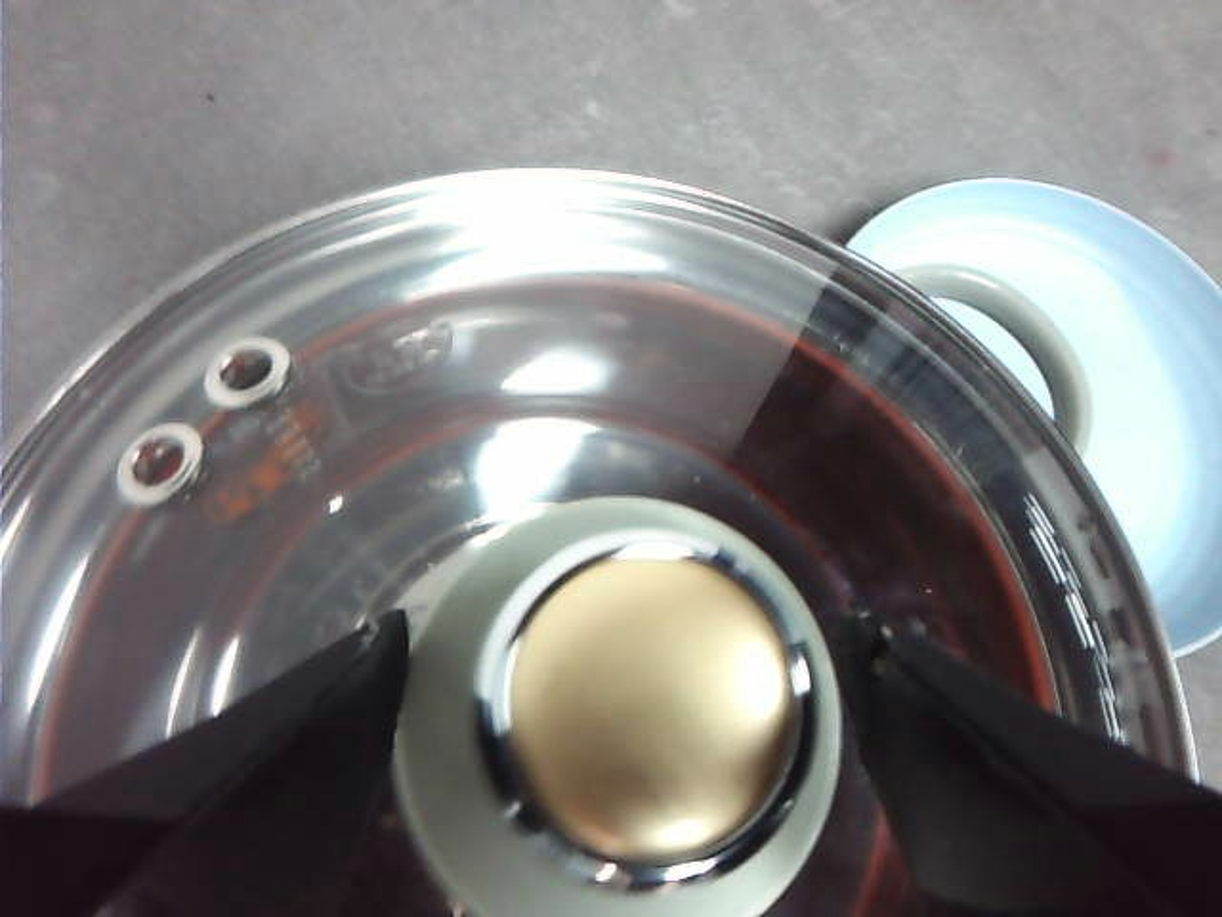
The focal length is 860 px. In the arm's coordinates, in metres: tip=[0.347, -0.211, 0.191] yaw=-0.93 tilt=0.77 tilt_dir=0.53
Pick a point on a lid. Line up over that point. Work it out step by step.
Lid: at (451, 392)
Spot straight below the gripper: (624, 635)
Error right in the picture ≈ -0.037 m
Error up in the picture ≈ 0.075 m
Picture right, in the arm's axes = (cos(yaw), sin(yaw)) = (cos(-0.93), sin(-0.93)) = (0.598, -0.802)
Picture up, in the arm's axes = (-sin(yaw), cos(yaw)) = (0.802, 0.598)
Move = error right · picture right + error up · picture up = -0.037 · (0.598, -0.802) + 0.075 · (0.802, 0.598) = (0.038, 0.075) m
Target = tip + move = (0.347, -0.211) + (0.038, 0.075) = (0.385, -0.136) m
Distance to move = √(0.038² + 0.075²) = 0.084 m
Already lined up (within 0.02 m)? 0.084 ≥ 0.02, so no
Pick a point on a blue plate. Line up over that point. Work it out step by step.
Blue plate: at (1110, 319)
Spot straight below the gripper: (624, 635)
Error right in the picture ≈ 0.243 m
Error up in the picture ≈ 0.187 m
Picture right, in the arm's axes = (cos(yaw), sin(yaw)) = (cos(-0.93), sin(-0.93)) = (0.598, -0.802)
Picture up, in the arm's axes = (-sin(yaw), cos(yaw)) = (0.802, 0.598)
Move = error right · picture right + error up · picture up = 0.243 · (0.598, -0.802) + 0.187 · (0.802, 0.598) = (0.295, -0.083) m
Target = tip + move = (0.347, -0.211) + (0.295, -0.083) = (0.642, -0.294) m
Distance to move = √(0.295² + (-0.083)²) = 0.306 m
Already lined up (within 0.02 m)? 0.306 ≥ 0.02, so no
